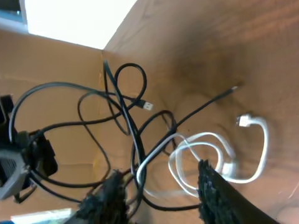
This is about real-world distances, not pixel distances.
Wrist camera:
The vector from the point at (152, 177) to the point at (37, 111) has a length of 27.6 in.
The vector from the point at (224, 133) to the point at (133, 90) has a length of 15.6 in.
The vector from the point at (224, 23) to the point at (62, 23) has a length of 30.4 in.
